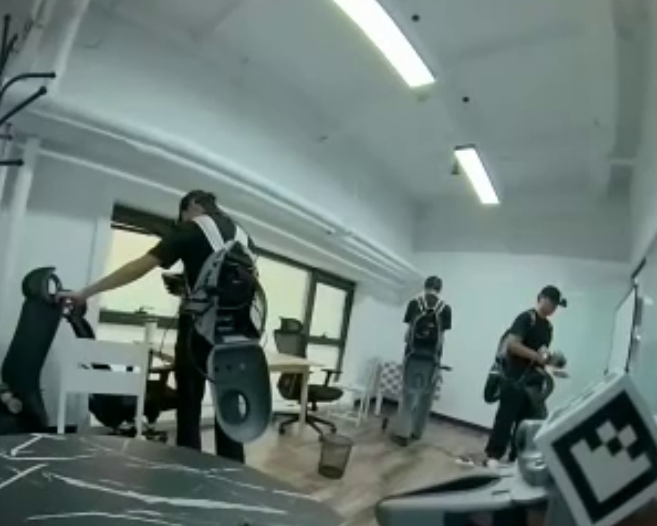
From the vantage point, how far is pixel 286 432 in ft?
9.710

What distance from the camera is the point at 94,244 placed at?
2006 millimetres

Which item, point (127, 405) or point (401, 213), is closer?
point (127, 405)

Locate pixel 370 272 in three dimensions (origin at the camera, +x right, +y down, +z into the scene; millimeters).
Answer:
(559, 125, 4619)

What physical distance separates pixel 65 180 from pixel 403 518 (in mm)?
2594

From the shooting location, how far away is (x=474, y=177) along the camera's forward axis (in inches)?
147.98

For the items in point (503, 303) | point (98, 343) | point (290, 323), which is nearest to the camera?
point (98, 343)

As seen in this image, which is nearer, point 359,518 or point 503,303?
point 359,518

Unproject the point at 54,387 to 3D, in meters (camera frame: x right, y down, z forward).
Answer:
(-1.796, 0.751, 1.605)

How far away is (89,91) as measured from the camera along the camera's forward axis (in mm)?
1878

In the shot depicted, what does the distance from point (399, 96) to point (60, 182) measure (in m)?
3.103

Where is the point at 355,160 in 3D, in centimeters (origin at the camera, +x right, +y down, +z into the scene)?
(34.9, -128.2, 437.6)

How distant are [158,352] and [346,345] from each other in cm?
304.3

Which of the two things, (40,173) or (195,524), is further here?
(40,173)

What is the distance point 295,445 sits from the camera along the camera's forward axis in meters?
2.657

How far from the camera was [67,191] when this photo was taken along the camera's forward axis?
188.6 centimetres

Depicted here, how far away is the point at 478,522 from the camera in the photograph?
16.8 centimetres

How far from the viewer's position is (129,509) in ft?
0.995

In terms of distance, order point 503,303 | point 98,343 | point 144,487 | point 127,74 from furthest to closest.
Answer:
point 503,303, point 127,74, point 98,343, point 144,487

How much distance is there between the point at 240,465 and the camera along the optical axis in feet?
1.757

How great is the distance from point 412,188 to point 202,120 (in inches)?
133.38

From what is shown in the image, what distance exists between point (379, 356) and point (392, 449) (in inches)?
74.59

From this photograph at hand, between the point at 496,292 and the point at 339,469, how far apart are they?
347.7 cm
